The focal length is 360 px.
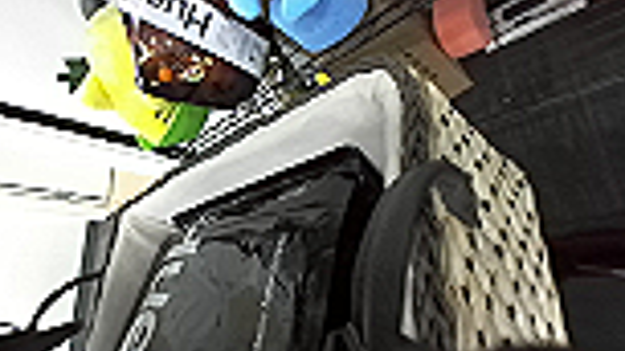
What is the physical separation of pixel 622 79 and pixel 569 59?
0.362ft

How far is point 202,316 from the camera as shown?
0.935ft

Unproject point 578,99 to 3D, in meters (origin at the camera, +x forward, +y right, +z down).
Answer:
(0.773, 0.565, -0.161)

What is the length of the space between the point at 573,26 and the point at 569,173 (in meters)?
0.332

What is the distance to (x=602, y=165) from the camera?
724 millimetres

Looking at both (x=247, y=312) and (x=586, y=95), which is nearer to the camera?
(x=247, y=312)

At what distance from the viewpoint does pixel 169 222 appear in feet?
1.355

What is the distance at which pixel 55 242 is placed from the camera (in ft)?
8.569

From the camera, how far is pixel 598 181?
0.724m

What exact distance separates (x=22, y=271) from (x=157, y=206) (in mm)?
2857

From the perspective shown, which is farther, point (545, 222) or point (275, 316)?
point (545, 222)

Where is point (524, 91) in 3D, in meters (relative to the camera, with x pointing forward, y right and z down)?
(0.851, 0.499, -0.197)

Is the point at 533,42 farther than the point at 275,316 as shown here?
Yes

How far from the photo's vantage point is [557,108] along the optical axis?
79.8 cm

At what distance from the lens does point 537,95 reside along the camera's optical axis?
2.724 feet

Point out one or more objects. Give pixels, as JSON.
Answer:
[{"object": "similar handle", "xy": [398, 246]}]

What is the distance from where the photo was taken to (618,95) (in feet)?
2.385

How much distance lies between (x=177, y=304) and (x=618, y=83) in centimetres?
89.6
